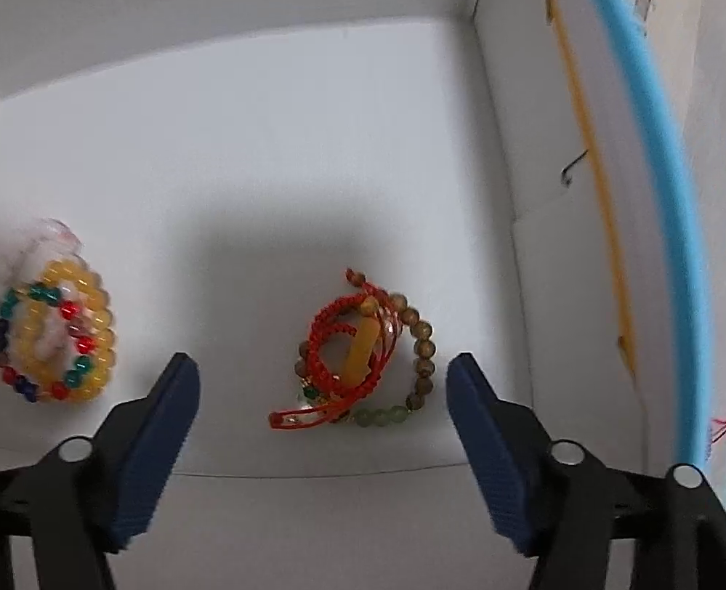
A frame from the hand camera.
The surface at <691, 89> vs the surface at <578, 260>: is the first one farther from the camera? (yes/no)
yes
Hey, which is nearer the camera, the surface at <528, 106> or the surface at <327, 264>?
the surface at <528, 106>
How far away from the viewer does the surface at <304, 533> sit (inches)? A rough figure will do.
5 inches
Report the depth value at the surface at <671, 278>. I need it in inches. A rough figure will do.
3 inches
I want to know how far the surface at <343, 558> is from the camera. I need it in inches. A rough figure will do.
5 inches
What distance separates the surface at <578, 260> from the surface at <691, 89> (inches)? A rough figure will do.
8 inches
